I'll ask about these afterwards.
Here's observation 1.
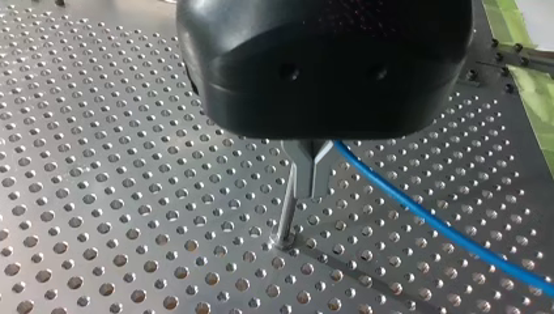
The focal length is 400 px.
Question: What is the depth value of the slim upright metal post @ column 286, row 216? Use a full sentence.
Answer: Measured from the camera, the slim upright metal post @ column 286, row 216 is 10.1 inches away.

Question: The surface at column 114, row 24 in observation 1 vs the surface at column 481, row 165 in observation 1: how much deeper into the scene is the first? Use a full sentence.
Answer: Along the viewing axis, the surface at column 114, row 24 in observation 1 lies beyond the surface at column 481, row 165 in observation 1 by 2.9 inches.

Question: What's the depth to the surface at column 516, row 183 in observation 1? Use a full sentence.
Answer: Relative to the camera, the surface at column 516, row 183 in observation 1 sits at a depth of 13.4 inches.

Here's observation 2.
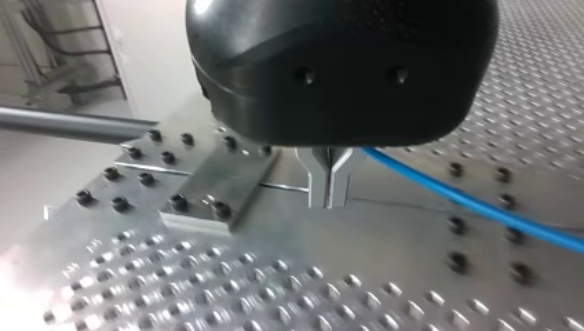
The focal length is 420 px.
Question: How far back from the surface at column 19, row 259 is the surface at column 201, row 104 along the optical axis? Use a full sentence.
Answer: Along the optical axis, the surface at column 201, row 104 is offset behind the surface at column 19, row 259 by 6.6 inches.

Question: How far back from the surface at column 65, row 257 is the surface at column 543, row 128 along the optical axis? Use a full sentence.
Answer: The surface at column 543, row 128 is farther from the camera than the surface at column 65, row 257 by 3.7 inches.

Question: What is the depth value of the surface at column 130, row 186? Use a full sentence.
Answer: The surface at column 130, row 186 lies at roughly 11.8 inches from the camera.

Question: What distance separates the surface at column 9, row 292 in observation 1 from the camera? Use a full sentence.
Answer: In camera coordinates, the surface at column 9, row 292 in observation 1 has a depth of 9.3 inches.

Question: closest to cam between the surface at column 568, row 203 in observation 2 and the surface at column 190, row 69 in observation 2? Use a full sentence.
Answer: Comparing the surface at column 568, row 203 in observation 2 and the surface at column 190, row 69 in observation 2, the smaller distance from the camera belongs to the surface at column 568, row 203 in observation 2.

